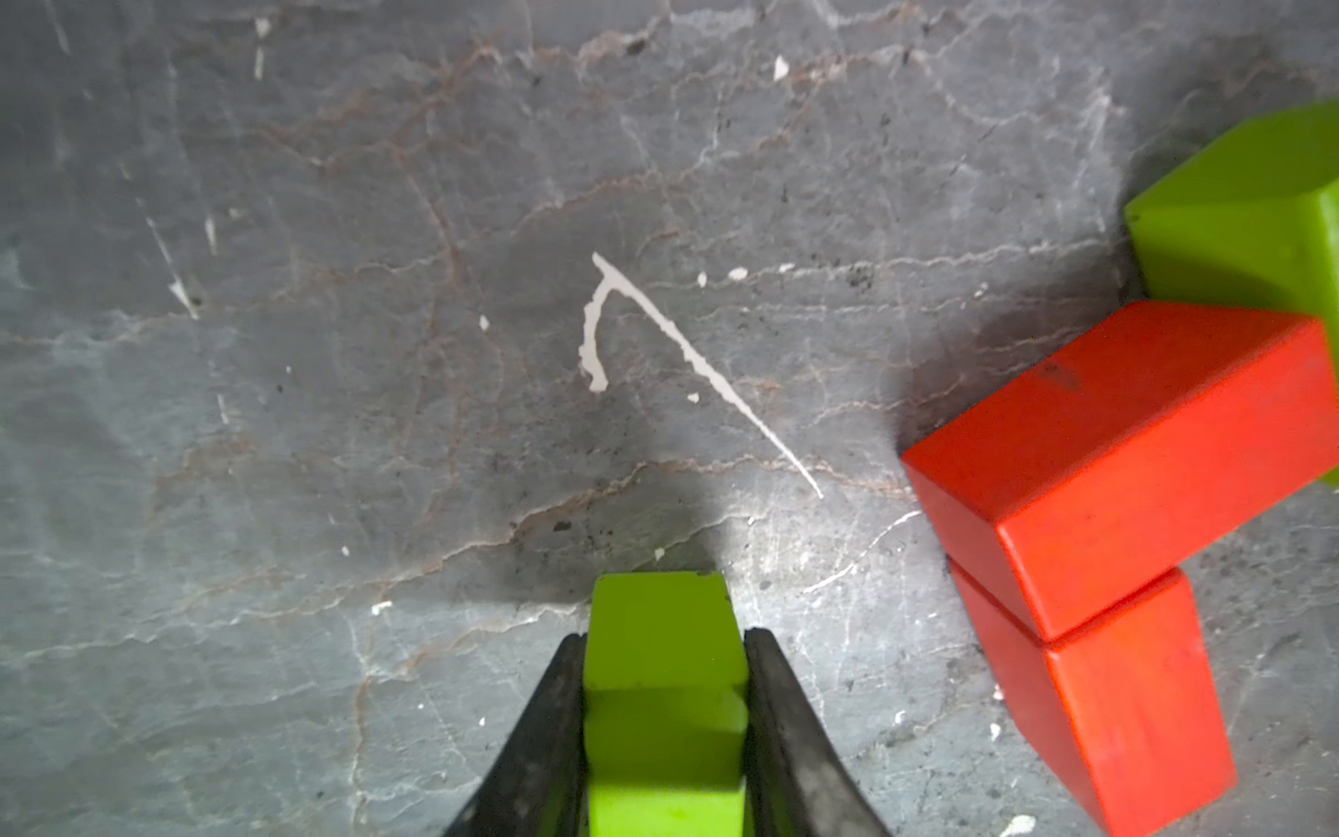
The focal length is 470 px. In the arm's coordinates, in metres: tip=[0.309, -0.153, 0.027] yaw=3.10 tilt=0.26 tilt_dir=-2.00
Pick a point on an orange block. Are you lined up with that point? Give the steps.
Orange block: at (1174, 423)
Spot straight below the gripper: (668, 670)
Offset right in the image ≈ 0.081 m
Offset up in the image ≈ 0.050 m
Image right, in the arm's axes = (cos(yaw), sin(yaw)) = (cos(3.10), sin(3.10)) = (-0.999, 0.042)
Image up, in the arm's axes = (-sin(yaw), cos(yaw)) = (-0.042, -0.999)
Move = offset right × image right + offset up × image up = 0.081 × (-0.999, 0.042) + 0.050 × (-0.042, -0.999) = (-0.083, -0.047) m
Goal = tip + move = (0.309, -0.153) + (-0.083, -0.047) = (0.226, -0.200) m
Length of the move = √((-0.083)² + (-0.047)²) = 0.095 m
Lined up (within 0.02 m)? 0.095 ≥ 0.02, so no
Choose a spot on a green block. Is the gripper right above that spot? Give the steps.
Green block: at (1220, 201)
Spot straight below the gripper: (668, 670)
Offset right in the image ≈ 0.096 m
Offset up in the image ≈ 0.084 m
Image right, in the arm's axes = (cos(yaw), sin(yaw)) = (cos(3.10), sin(3.10)) = (-0.999, 0.042)
Image up, in the arm's axes = (-sin(yaw), cos(yaw)) = (-0.042, -0.999)
Move = offset right × image right + offset up × image up = 0.096 × (-0.999, 0.042) + 0.084 × (-0.042, -0.999) = (-0.099, -0.080) m
Goal = tip + move = (0.309, -0.153) + (-0.099, -0.080) = (0.210, -0.233) m
Length of the move = √((-0.099)² + (-0.080)²) = 0.127 m
Lined up (within 0.02 m)? 0.127 ≥ 0.02, so no
